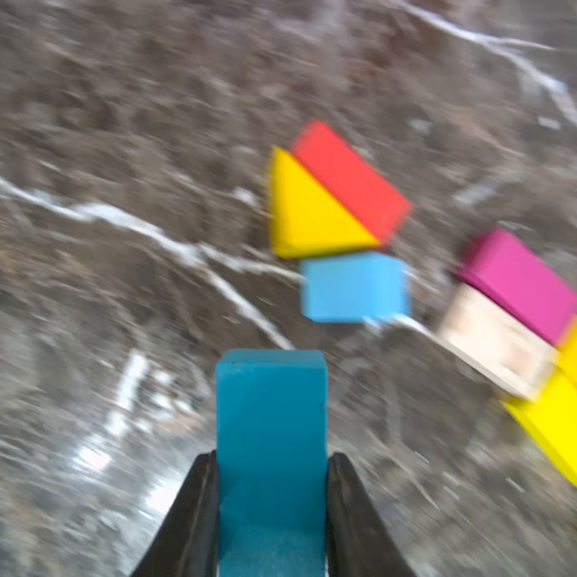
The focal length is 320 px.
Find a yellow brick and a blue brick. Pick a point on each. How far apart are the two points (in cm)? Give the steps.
Yellow brick: at (313, 227), depth ≈ 14.0 cm
Blue brick: at (271, 385), depth ≈ 8.2 cm
Offset in the image plane ≈ 5.1 cm
Depth offset = 14.0 - 8.2 = 5.8 cm
Distance = sqrt(offset in the image plane^2 + depth offset^2) = sqrt(5.1^2 + 5.8^2) = 7.7 cm
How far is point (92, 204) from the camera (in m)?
0.16
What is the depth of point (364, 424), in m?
0.17
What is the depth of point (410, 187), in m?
0.18
